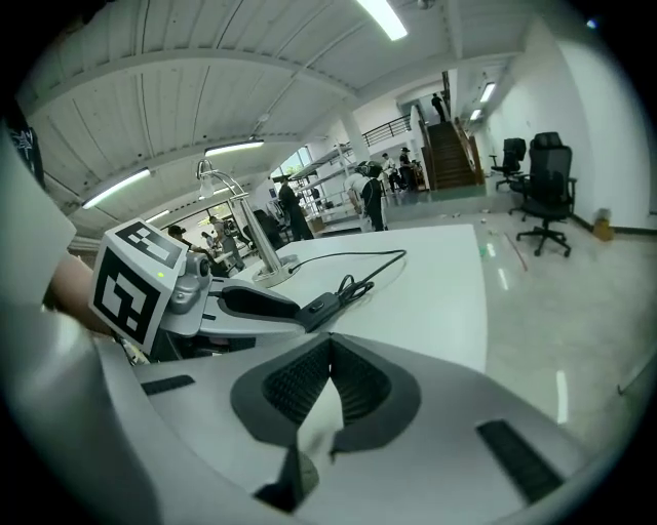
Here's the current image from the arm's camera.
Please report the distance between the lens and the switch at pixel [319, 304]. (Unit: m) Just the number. 0.181
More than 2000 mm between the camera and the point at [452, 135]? Yes.
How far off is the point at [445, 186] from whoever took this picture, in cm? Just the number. 357.4
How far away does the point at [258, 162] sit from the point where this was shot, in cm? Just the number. 396.0
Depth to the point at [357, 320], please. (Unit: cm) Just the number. 18.8
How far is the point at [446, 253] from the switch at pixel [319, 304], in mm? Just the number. 230
